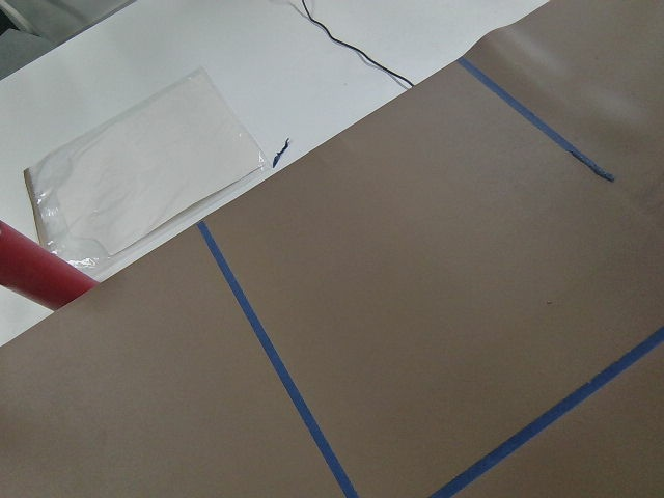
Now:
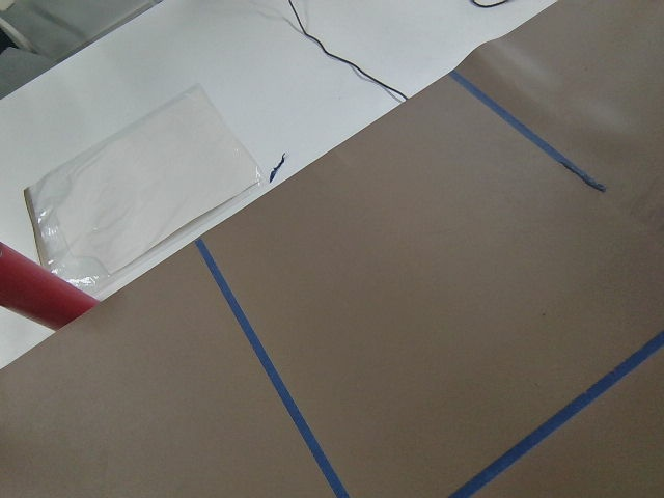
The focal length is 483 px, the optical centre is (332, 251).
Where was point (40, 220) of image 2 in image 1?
[40, 201]
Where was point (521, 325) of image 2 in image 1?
[525, 313]
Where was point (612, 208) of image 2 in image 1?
[620, 198]
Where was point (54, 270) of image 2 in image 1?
[54, 251]
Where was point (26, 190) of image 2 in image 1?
[26, 171]
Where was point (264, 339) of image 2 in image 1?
[265, 323]
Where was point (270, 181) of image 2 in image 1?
[273, 165]
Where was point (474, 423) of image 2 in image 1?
[476, 410]
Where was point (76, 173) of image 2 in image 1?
[77, 155]
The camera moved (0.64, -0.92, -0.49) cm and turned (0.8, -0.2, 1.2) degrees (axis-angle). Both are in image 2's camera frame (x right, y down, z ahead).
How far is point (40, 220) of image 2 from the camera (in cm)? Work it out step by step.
Same point in image 1: (40, 201)
Lens distortion: small
With the camera's turn undone = (40, 201) rotated by (-0.8, 0.2, -1.2) degrees = (42, 214)
Disparity in y = 214 - 220 = -6 px, too small to triangulate
Depth ≈ 83.3 cm
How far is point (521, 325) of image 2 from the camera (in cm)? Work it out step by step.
Same point in image 1: (525, 313)
Lens distortion: small
With the camera's turn undone = (525, 313) rotated by (-0.8, 0.2, -1.2) degrees = (529, 316)
Disparity in y = 316 - 325 = -9 px, too small to triangulate
Depth ≈ 47.6 cm
